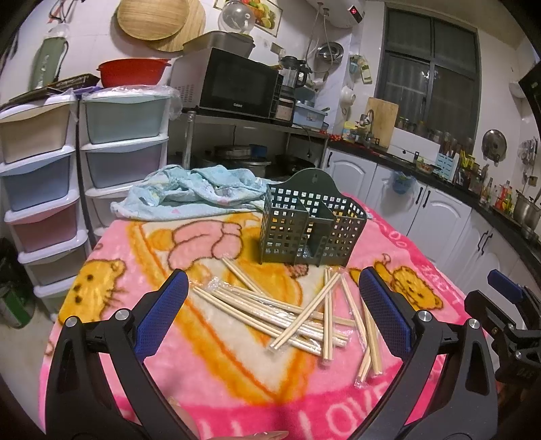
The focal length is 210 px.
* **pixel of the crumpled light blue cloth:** (192, 193)
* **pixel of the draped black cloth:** Draped black cloth not visible.
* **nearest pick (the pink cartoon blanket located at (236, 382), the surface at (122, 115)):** The pink cartoon blanket located at (236, 382).
